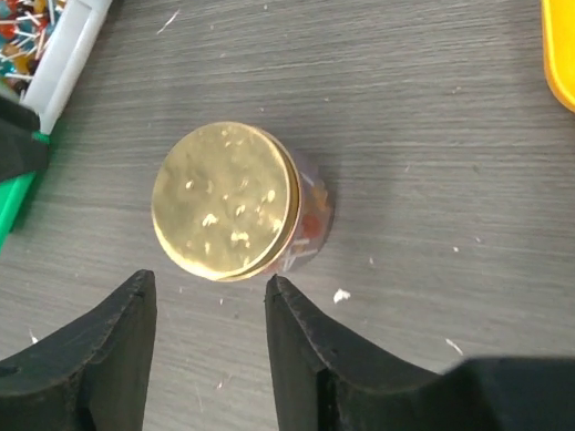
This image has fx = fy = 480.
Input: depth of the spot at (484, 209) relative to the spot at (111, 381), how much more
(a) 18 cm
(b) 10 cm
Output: (a)
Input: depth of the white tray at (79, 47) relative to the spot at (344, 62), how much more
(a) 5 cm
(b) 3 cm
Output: (a)
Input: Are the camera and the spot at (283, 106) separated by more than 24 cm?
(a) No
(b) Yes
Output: (b)
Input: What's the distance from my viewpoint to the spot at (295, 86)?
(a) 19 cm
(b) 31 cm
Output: (b)
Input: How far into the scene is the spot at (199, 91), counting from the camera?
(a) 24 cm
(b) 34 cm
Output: (b)
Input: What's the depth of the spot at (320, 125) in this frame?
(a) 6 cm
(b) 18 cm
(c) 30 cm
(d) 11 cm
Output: (c)
